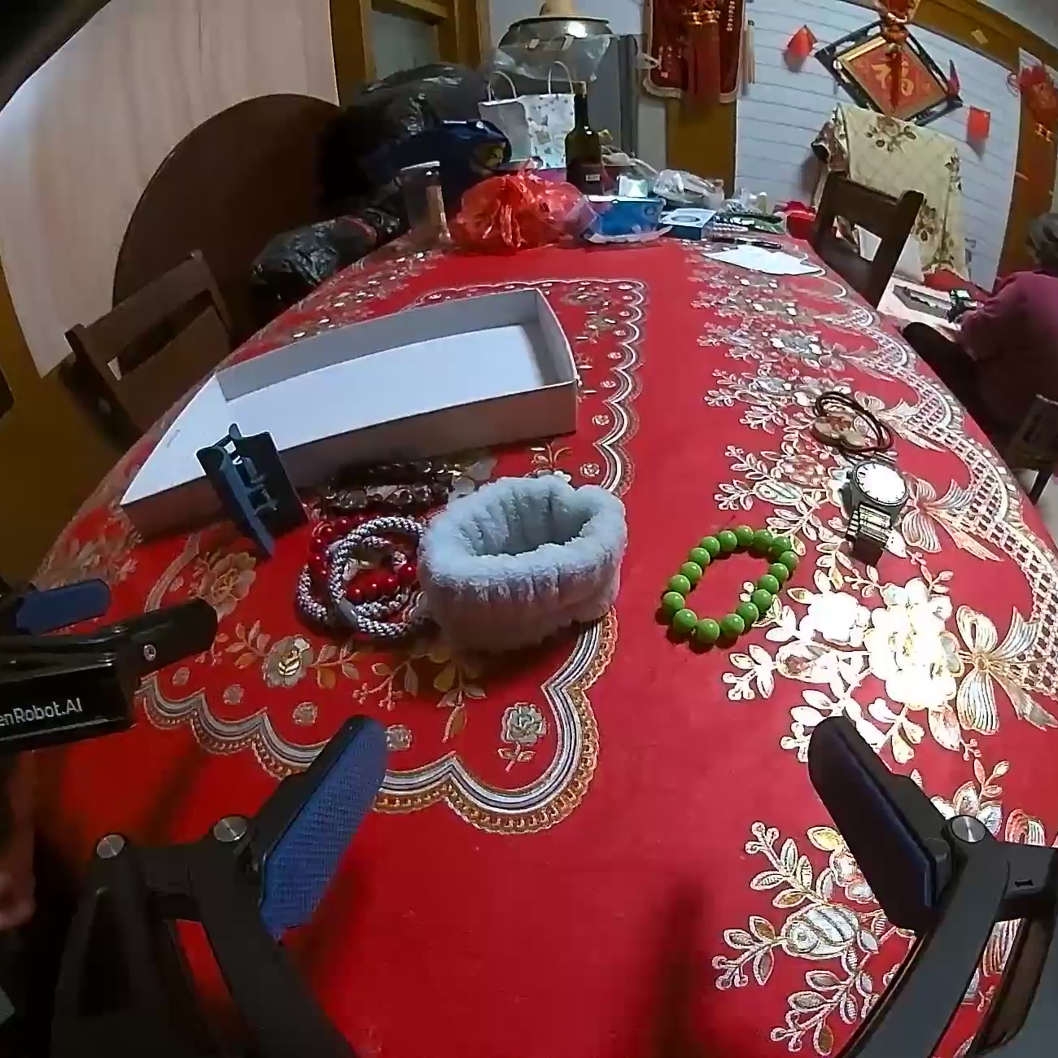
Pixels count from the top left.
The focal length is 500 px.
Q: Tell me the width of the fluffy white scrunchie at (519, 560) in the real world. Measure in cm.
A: Around 7.1 centimetres, I'd say.
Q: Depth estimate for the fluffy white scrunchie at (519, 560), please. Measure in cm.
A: I'd estimate 16.6 centimetres.
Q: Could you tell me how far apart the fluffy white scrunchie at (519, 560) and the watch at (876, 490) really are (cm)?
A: Estimated: 19.4 centimetres.
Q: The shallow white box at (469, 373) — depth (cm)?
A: About 35.6 centimetres from the camera.
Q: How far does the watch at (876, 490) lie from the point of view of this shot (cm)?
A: Looks like 23.4 centimetres.
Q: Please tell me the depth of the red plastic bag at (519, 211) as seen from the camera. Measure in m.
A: Looks like 0.638 metres.
